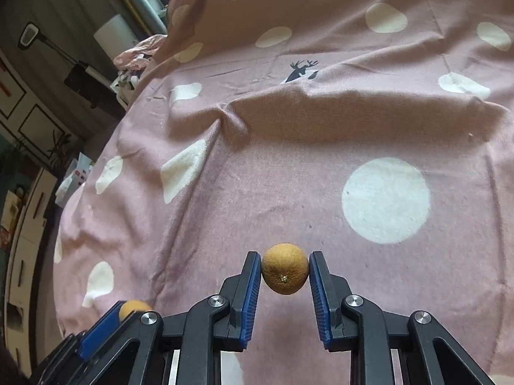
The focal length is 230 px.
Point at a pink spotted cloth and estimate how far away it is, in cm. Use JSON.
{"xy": [379, 106], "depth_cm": 17.0}
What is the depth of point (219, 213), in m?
0.193
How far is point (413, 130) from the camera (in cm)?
16.4
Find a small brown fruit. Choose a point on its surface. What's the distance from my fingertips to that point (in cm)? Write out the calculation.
Where the fingertips would meet: at (288, 262), depth: about 12.9 cm
Small brown fruit: at (284, 268), depth: about 11.2 cm
Ahead = object depth - fingertip depth = 11.2 - 12.9 = -1.7 cm
Right of the fingertips: about -0.2 cm
Down from the fingertips: about -0.1 cm
Distance = sqrt(ahead^2 + right^2 + down^2) = sqrt((-1.7)^2 + (-0.2)^2 + (-0.1)^2) = 1.7 cm
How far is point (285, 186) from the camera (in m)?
0.189
